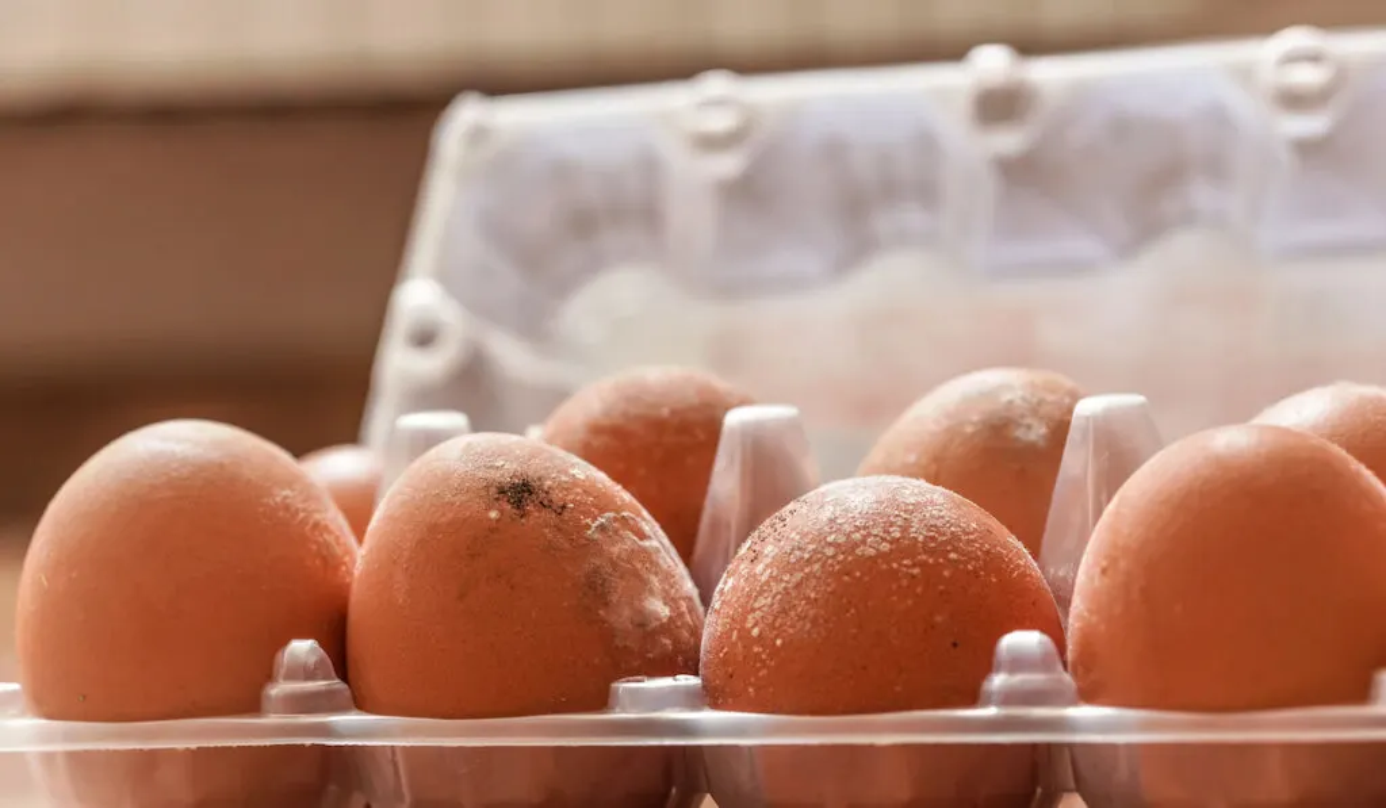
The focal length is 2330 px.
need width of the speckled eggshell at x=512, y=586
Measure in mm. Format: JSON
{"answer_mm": 42}

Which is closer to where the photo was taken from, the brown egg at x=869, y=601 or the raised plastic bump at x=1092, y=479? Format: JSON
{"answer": "brown egg"}

